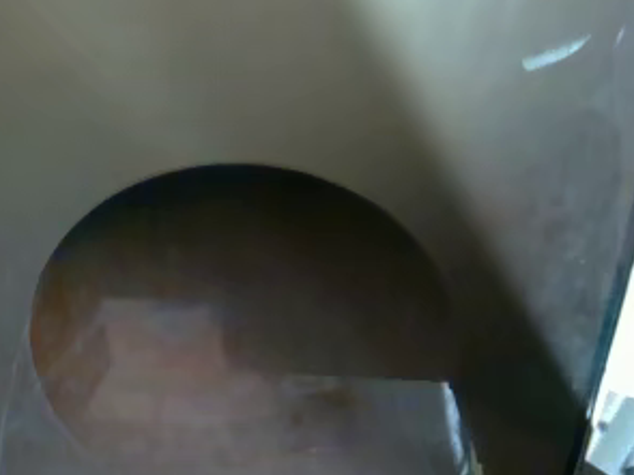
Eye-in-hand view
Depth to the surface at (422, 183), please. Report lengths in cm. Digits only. 6.8
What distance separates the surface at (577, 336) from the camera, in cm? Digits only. 7.5
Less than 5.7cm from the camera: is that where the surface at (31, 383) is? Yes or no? no
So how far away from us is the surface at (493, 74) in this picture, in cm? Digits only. 6.3
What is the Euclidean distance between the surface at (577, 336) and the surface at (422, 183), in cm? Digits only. 2.4
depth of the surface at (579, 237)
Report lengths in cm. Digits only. 7.0
